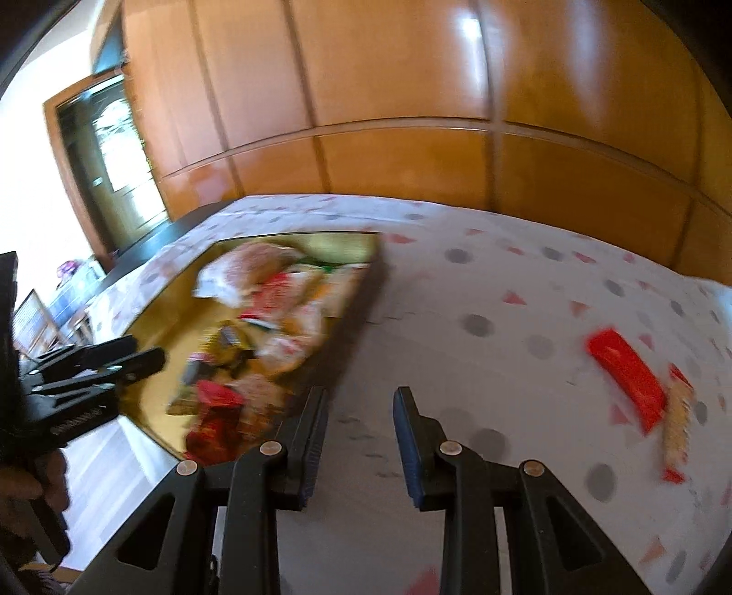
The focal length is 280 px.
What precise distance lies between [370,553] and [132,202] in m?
4.553

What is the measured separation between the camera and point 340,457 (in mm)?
180

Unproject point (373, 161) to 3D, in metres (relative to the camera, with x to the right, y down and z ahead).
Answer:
(0.026, -0.322, 0.510)

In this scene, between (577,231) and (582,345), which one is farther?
(577,231)

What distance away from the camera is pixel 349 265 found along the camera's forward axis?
31.8cm

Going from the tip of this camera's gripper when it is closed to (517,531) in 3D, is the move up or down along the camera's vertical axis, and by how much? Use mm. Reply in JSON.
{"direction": "down", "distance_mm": 19}

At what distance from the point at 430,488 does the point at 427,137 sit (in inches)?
20.51

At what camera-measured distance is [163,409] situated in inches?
9.19

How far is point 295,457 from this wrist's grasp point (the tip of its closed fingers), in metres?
0.059

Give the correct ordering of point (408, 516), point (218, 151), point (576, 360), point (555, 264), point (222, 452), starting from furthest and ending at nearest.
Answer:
point (218, 151), point (555, 264), point (576, 360), point (222, 452), point (408, 516)

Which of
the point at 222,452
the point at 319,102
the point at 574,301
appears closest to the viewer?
the point at 222,452

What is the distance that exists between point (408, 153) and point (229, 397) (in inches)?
19.47

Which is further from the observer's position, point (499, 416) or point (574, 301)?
point (574, 301)

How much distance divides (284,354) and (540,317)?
24.7cm

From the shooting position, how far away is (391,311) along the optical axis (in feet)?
0.919

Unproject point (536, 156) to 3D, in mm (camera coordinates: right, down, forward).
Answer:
(284, -262, 330)

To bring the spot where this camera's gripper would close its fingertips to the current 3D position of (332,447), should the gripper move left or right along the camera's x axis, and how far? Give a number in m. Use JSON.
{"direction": "left", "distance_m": 0.021}

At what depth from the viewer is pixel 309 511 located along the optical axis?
0.153 m

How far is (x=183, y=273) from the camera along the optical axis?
0.341m

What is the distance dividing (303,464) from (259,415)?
128 millimetres

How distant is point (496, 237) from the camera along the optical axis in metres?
0.360

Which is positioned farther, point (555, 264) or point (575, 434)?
point (555, 264)

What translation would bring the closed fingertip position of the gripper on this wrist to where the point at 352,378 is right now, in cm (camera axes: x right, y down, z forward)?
(-0.8, 1.2, 10.0)

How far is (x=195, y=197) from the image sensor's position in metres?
0.993

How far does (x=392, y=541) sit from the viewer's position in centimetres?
13.3

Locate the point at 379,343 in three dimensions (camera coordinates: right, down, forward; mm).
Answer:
(17, 22, 252)

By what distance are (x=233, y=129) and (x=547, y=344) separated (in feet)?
2.949
